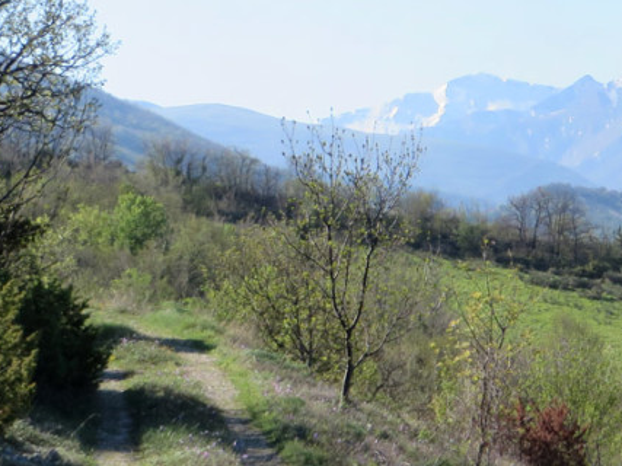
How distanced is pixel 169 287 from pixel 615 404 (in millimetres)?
26143

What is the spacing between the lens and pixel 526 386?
30745mm

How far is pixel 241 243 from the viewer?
39261 millimetres

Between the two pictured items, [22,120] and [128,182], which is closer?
[22,120]

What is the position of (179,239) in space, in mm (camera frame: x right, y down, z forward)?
(-7615, 520, 59001)

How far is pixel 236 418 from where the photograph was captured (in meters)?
21.8

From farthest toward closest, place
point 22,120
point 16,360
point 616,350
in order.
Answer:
point 616,350
point 22,120
point 16,360

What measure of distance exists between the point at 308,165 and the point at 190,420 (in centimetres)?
822

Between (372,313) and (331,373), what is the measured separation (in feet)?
9.65

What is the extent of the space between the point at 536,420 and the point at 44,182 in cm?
1543

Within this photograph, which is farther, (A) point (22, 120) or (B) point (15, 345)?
(A) point (22, 120)

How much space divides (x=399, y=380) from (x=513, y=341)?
422 inches

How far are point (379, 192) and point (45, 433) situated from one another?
35.6ft

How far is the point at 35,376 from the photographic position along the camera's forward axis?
914 inches

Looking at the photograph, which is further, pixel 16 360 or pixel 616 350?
pixel 616 350

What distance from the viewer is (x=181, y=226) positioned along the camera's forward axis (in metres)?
62.2

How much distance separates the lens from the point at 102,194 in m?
72.0

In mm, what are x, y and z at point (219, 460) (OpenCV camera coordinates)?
(-1663, 4155, 17608)

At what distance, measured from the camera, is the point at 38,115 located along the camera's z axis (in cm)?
2541

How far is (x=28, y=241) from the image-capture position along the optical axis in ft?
90.5

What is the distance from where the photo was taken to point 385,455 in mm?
18344

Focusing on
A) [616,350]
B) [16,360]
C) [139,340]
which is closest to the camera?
[16,360]

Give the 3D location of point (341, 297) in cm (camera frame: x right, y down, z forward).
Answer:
(93, 195, 2903)
